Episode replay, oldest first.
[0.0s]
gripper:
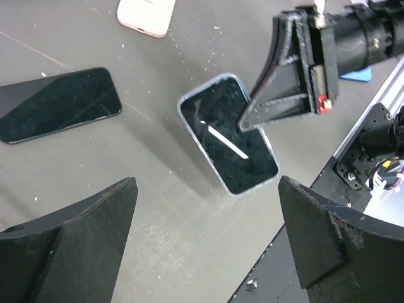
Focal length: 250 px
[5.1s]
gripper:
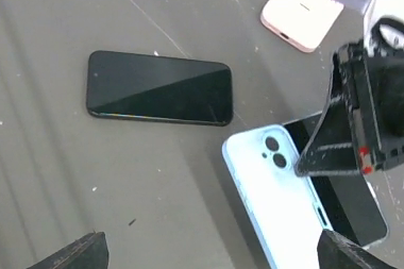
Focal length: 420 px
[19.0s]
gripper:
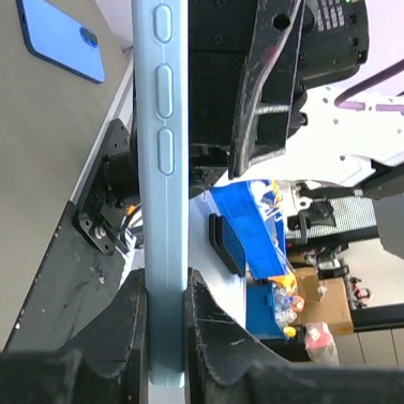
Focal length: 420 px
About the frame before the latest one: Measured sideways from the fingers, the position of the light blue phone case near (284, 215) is 2.6 inches to the right.
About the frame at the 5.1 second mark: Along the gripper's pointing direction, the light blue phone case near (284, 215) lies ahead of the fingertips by 5.8 inches.
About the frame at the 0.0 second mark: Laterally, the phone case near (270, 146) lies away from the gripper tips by 3.0 inches to the right.
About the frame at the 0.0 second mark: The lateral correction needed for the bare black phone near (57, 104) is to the left.
